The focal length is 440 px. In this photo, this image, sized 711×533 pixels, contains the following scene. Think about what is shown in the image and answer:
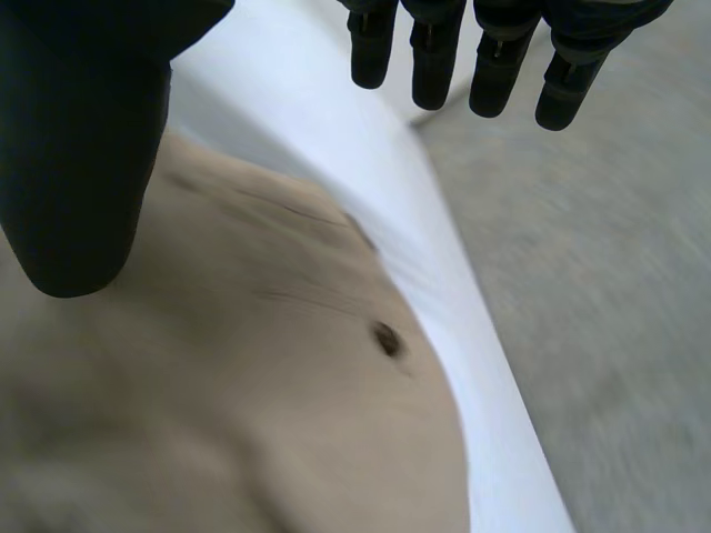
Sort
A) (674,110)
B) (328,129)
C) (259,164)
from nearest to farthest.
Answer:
(259,164) → (328,129) → (674,110)

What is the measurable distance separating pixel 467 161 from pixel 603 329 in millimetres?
375

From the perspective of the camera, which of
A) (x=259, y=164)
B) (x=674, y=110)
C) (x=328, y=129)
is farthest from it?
(x=674, y=110)

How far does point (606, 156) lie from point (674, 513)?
1.507ft

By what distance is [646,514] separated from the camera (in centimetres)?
47.2

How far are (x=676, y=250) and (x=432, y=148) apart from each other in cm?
45.3

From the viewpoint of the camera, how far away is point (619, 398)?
0.53 m

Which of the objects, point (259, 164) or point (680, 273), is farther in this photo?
point (680, 273)

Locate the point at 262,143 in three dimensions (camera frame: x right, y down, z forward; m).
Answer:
(-0.070, -0.094, 0.344)

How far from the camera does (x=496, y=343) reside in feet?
2.02

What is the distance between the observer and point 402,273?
0.44 metres

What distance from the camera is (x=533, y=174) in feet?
2.30

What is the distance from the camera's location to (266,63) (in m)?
0.43

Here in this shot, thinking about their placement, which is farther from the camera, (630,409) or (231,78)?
(630,409)

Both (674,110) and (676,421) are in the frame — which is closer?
(676,421)

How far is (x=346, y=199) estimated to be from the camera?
418 mm

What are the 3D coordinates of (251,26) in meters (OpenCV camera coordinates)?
(-0.102, -0.243, 0.445)

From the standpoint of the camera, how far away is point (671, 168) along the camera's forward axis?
57.7 centimetres

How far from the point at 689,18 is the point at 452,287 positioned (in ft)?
1.75

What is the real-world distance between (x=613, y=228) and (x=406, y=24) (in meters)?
0.48

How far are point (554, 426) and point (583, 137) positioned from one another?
16.97 inches

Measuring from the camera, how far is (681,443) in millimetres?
474

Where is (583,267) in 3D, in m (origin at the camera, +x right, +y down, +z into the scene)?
(0.322, 0.006, 0.603)
